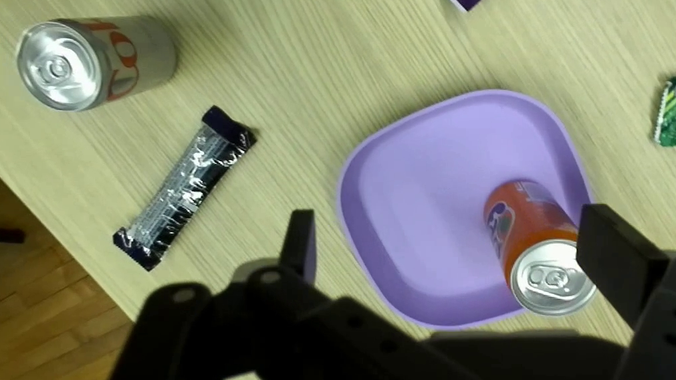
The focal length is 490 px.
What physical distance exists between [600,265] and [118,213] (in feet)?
1.37

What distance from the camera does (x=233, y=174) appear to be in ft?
1.39

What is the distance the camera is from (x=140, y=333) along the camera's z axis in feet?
0.31

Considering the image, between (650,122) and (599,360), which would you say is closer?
(599,360)

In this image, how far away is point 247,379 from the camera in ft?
1.65

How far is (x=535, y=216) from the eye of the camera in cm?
31.7

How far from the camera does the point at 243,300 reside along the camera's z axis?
0.11 m

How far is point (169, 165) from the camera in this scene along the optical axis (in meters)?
0.43

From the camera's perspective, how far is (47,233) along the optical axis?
1.37 meters

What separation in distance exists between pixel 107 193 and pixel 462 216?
31.4cm

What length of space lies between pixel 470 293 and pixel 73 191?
0.37m

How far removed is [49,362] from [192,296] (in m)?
1.73

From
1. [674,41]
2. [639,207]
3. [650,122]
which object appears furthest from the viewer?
[639,207]

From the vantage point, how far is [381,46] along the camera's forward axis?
1.204 feet

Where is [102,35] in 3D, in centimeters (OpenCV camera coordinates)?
(-14.6, -9.7, 30.6)

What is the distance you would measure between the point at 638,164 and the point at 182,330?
381 millimetres

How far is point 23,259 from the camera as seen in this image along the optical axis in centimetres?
141.1

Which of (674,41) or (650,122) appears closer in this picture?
(674,41)

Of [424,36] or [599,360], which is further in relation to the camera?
[424,36]

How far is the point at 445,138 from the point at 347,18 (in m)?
0.12

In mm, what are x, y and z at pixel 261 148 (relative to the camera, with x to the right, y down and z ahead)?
(-64, -35, 411)

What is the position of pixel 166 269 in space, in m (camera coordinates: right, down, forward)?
(-0.161, 0.074, 0.468)

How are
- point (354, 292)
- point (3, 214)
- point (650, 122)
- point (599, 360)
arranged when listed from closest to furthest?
1. point (599, 360)
2. point (650, 122)
3. point (354, 292)
4. point (3, 214)
